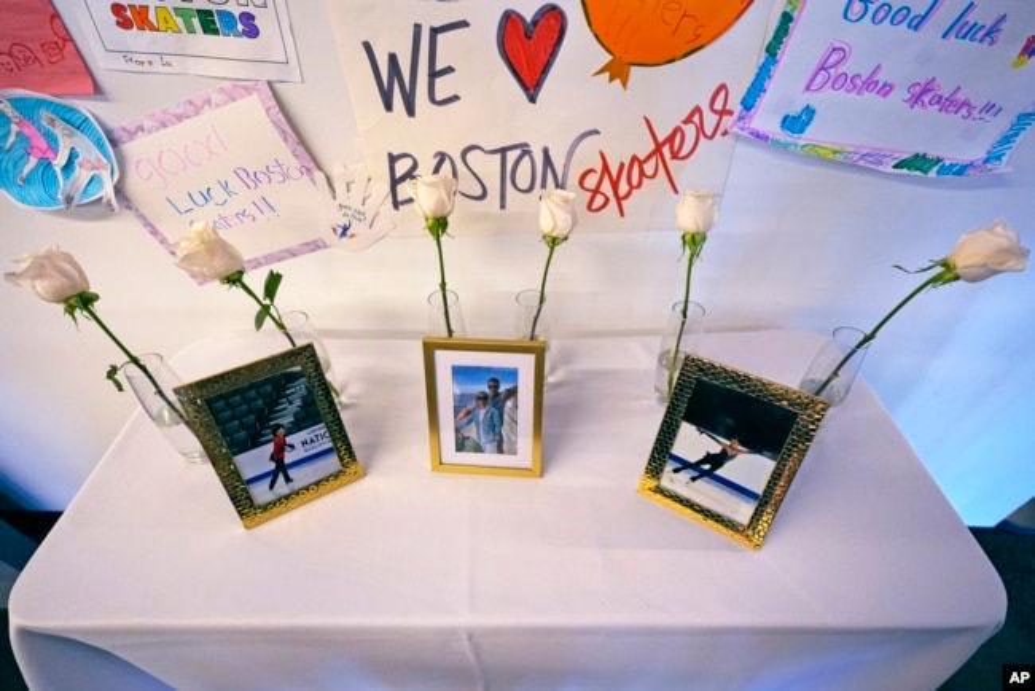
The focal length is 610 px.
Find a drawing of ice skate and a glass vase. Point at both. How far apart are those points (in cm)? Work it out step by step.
Drawing of ice skate: pixel (82, 163), depth ≈ 104.3 cm
Glass vase: pixel (163, 402), depth ≈ 104.7 cm
Gap in the image plane ≈ 42.9 cm
Depth gap = 104.7 − 104.3 = 0.4 cm
Distance = √(gap in the image plane² + depth gap²) = √(42.9² + 0.4²) = 42.9 cm
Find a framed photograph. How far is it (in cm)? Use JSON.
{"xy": [730, 448], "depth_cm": 92.9}
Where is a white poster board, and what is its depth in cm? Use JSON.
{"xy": [223, 174], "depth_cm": 107.6}
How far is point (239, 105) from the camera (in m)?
1.009
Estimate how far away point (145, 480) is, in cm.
103.9
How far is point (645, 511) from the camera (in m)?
0.992
